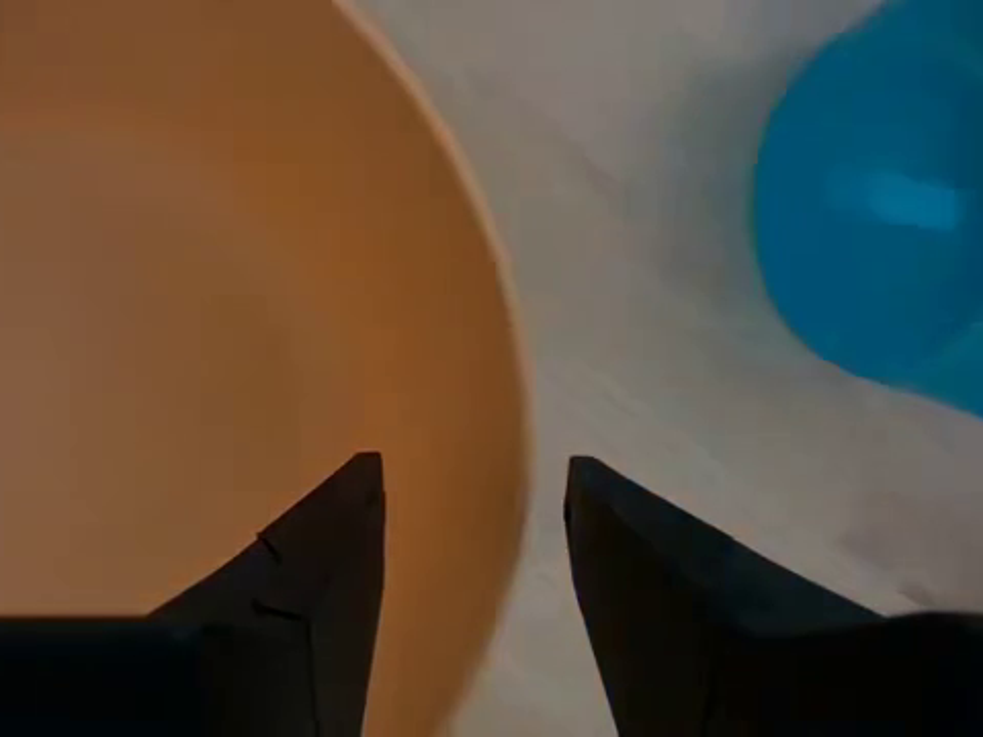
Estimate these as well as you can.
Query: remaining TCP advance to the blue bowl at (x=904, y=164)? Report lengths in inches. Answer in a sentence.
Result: Depth-wise, along the approach, the blue bowl at (x=904, y=164) lies in front of the fingers by 4 in.
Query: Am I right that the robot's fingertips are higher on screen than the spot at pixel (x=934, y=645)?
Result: Yes.
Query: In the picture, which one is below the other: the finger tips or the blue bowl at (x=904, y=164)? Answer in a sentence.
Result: The finger tips appear below the blue bowl at (x=904, y=164) in the picture.
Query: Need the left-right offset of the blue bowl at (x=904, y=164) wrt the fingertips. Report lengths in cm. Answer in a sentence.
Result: Lining my fingers up with the blue bowl at (x=904, y=164) takes a sideways move of 13 cm right.
